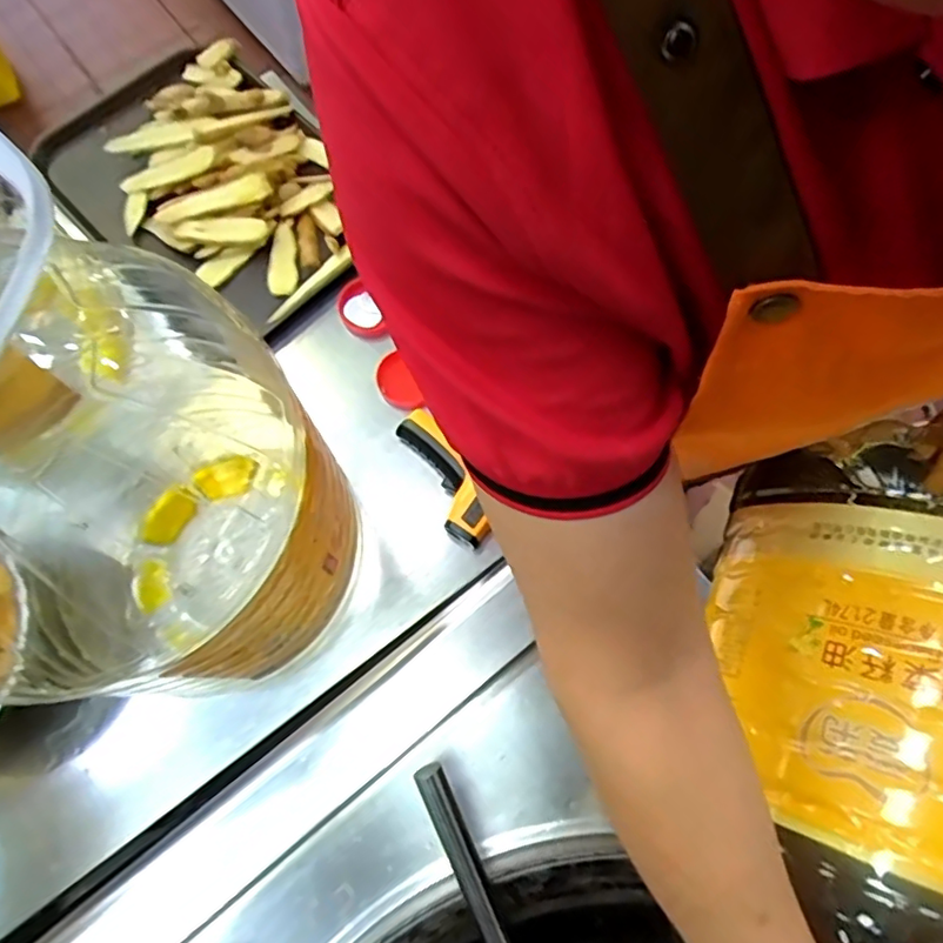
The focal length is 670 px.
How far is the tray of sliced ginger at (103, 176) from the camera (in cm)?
82.7
